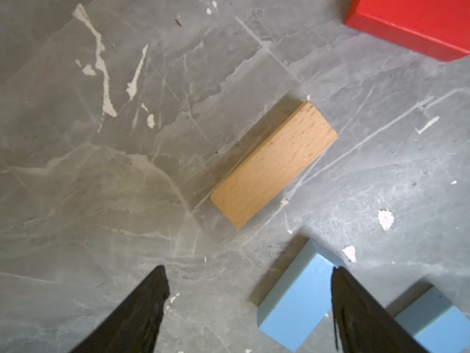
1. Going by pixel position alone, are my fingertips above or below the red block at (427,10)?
Below.
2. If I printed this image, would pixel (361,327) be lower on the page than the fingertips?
Yes.
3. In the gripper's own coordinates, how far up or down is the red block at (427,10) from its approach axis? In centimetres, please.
Up: 10.1 centimetres.
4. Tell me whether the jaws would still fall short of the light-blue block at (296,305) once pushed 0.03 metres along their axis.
No.
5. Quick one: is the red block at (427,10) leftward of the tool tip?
No.
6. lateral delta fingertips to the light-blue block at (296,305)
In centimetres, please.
Right: 3.1 centimetres.
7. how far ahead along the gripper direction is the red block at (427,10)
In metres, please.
0.059 metres.
